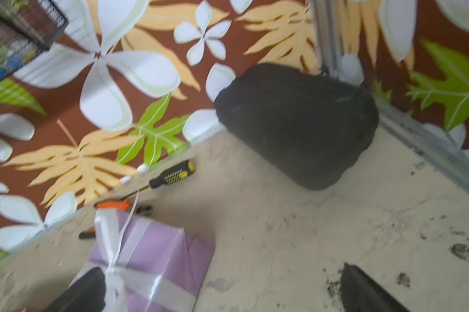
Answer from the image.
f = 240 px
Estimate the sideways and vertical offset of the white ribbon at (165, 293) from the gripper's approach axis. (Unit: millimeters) left 60 millimeters; down 152 millimeters
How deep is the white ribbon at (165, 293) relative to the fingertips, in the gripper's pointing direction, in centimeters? 9.4 centimeters
